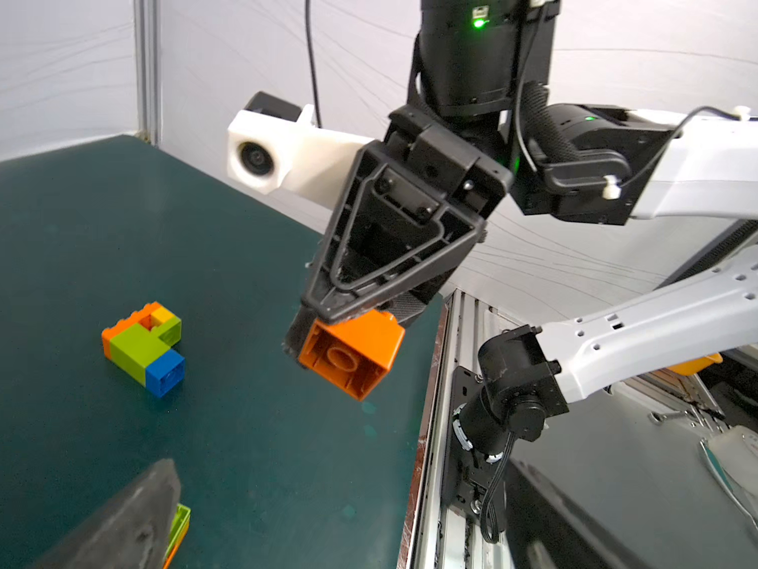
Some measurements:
Is the straight-line distance from the robot's fingertips to the orange lego brick seen at (354,354) more than 9 cm?
Options: Yes | No
Answer:
No
Looking at the picture, are the fingertips to the right or to the left of the lime-and-blue build?
Options: right | left
Answer:
right
Depth check: is the orange lego brick seen at (354,354) closer to or farther from the camera than the lime-and-blue build is? Answer closer or farther.
Options: closer | farther
Answer:
closer
